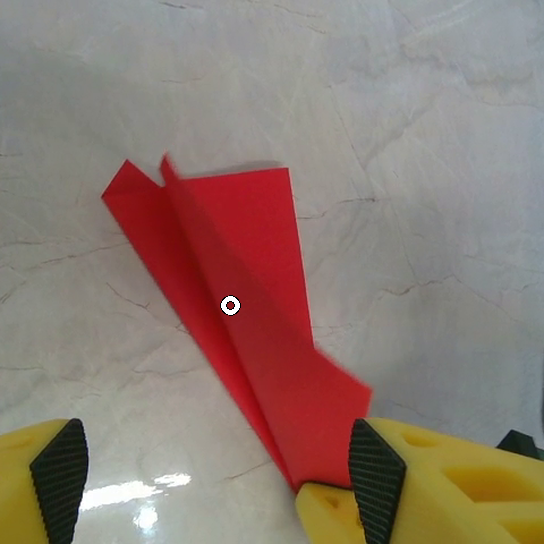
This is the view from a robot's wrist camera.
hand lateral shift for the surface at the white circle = right by 0.6 cm
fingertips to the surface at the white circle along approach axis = 8.0 cm
